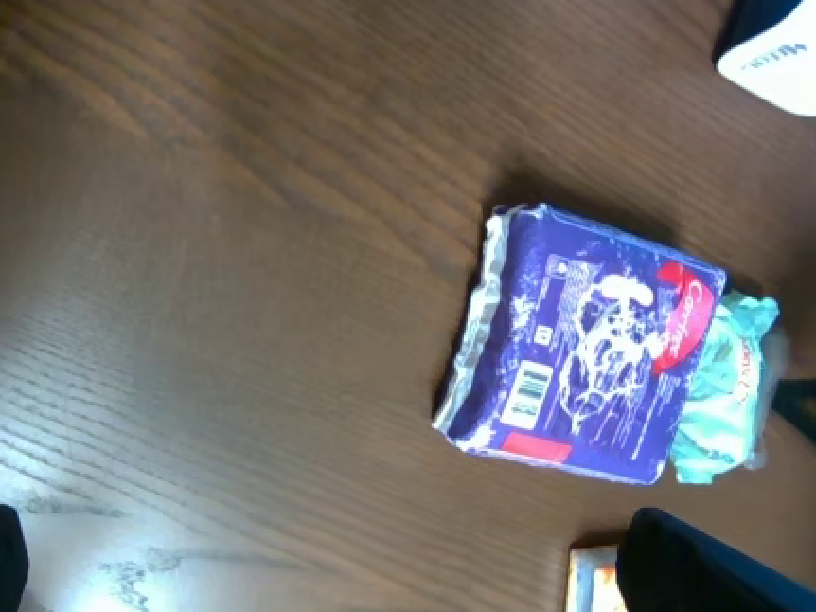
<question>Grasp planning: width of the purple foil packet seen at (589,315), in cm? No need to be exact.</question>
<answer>12 cm</answer>
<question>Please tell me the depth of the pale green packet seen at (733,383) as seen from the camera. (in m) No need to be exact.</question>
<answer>0.35 m</answer>
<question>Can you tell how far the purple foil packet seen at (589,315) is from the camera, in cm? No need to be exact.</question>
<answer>30 cm</answer>
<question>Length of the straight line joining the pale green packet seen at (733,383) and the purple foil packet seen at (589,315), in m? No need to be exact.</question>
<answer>0.12 m</answer>
